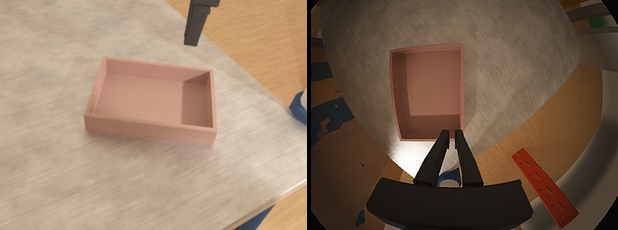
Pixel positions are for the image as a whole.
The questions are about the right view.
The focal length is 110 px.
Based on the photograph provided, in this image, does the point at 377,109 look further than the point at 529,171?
No

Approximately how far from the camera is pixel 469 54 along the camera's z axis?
0.782 feet

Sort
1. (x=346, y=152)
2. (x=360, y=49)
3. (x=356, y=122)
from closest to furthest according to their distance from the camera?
(x=360, y=49), (x=346, y=152), (x=356, y=122)

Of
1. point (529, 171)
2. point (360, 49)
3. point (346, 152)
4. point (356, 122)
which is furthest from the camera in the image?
point (529, 171)

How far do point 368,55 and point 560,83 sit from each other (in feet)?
2.10

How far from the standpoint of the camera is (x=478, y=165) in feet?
4.73

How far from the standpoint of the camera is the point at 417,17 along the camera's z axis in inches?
7.25

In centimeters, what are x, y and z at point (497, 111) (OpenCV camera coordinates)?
(9.2, -0.8, 29.7)

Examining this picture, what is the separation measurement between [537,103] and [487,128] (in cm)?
18.8

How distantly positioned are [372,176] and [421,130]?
43.3 cm

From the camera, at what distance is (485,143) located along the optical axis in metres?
0.33

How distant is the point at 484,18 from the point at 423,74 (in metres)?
0.22

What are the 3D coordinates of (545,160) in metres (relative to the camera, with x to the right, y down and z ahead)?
(1.680, 0.944, 1.747)

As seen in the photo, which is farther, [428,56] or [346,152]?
[346,152]

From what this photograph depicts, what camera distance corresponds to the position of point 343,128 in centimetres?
32.0

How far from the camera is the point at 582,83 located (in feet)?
4.36

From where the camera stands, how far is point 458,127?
0.29 m

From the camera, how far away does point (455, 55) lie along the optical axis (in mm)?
232

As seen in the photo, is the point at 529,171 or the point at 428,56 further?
the point at 529,171

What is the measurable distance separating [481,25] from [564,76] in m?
0.37

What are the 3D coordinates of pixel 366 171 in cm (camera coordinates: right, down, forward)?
(-46.8, 28.3, 33.7)

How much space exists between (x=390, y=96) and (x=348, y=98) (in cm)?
18.2

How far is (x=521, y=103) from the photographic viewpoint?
300 mm
